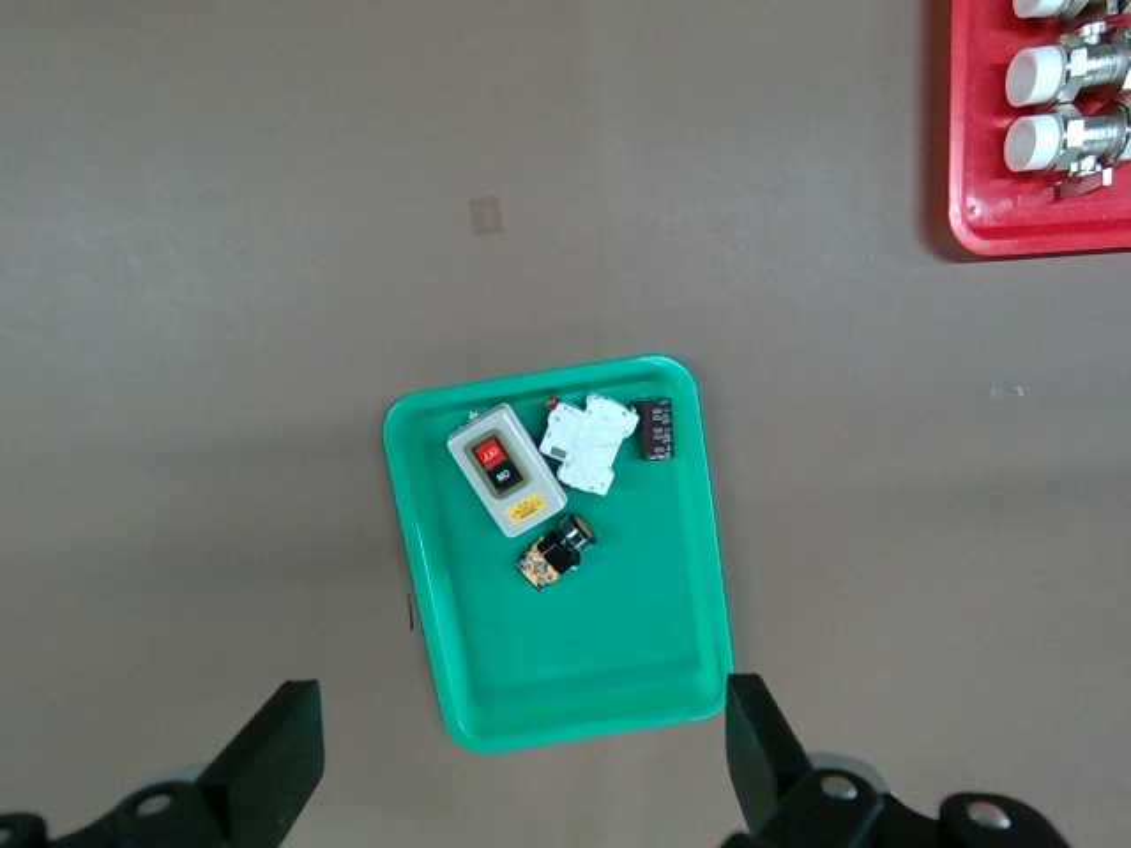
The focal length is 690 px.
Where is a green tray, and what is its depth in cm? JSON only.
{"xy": [619, 649], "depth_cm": 63.3}
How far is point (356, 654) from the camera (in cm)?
63.4
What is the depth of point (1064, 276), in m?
0.59
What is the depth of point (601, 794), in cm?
66.2
